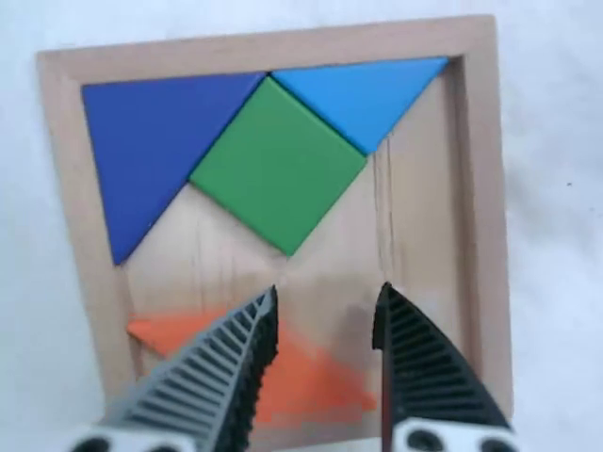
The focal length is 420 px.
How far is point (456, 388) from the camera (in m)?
0.087
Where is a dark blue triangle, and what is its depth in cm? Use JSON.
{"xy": [141, 151], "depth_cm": 12.3}
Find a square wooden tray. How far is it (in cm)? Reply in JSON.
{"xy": [480, 188], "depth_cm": 13.0}
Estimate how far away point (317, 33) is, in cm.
12.1
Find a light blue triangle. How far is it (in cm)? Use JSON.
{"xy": [363, 89], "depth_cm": 12.3}
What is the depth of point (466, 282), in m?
0.135
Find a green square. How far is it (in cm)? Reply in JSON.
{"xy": [279, 169], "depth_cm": 12.5}
